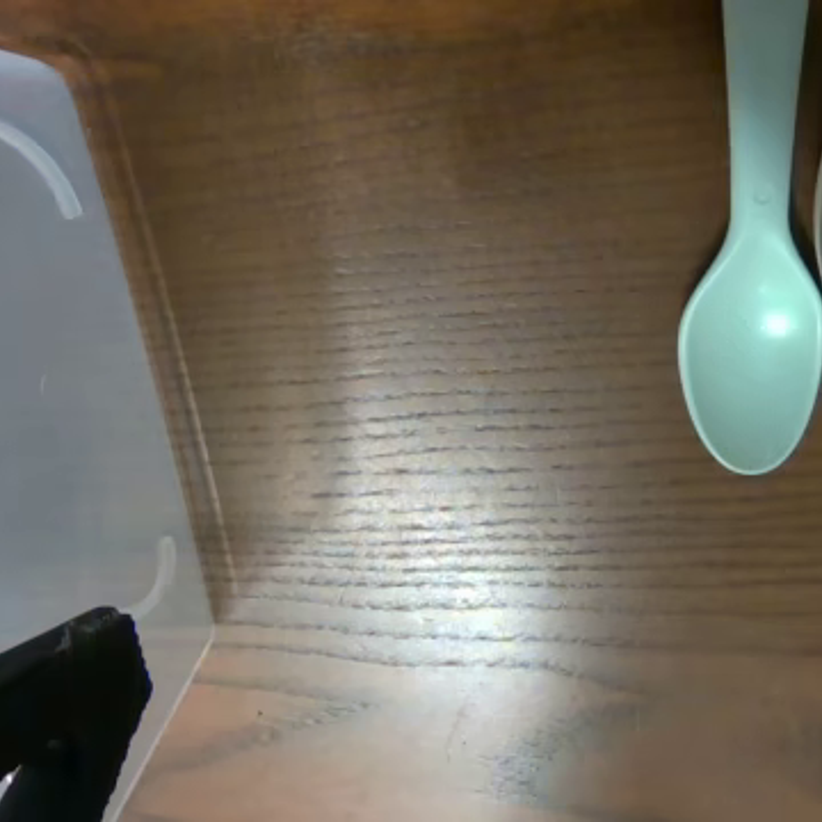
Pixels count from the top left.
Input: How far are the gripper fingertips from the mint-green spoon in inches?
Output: 4.3 inches
